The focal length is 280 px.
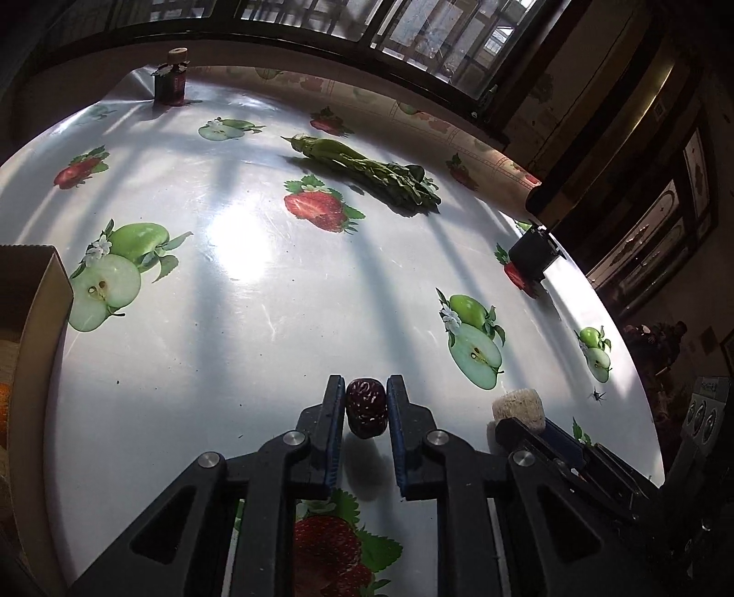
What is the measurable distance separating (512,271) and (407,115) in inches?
13.16

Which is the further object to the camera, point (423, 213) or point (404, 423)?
point (423, 213)

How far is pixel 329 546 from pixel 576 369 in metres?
0.326

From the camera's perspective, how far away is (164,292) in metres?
0.130

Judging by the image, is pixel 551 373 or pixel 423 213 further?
pixel 423 213

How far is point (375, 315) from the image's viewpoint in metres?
0.184

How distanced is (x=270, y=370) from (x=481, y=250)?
0.286 m

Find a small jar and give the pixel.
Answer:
[171,83]

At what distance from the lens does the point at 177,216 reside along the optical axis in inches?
6.43

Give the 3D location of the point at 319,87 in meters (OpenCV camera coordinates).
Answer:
(-0.081, -0.388, 0.375)

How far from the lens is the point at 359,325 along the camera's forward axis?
174 millimetres

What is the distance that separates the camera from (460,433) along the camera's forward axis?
0.512 feet

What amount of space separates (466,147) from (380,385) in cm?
53.1

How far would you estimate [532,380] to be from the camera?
0.716 feet

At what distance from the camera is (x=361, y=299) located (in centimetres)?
18.8

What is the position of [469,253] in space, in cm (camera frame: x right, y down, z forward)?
(11.7, -6.4, 30.0)

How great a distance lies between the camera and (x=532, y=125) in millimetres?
954

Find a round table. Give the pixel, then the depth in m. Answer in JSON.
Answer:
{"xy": [257, 322], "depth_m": 0.146}

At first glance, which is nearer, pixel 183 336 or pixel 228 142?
pixel 183 336
